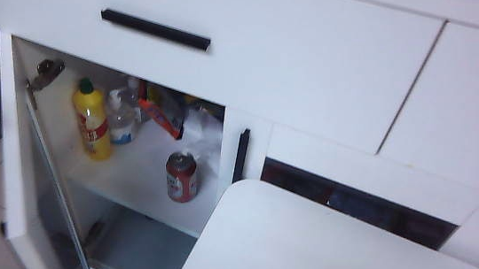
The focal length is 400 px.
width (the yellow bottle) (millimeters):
63
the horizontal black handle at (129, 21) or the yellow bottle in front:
horizontal black handle
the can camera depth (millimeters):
878
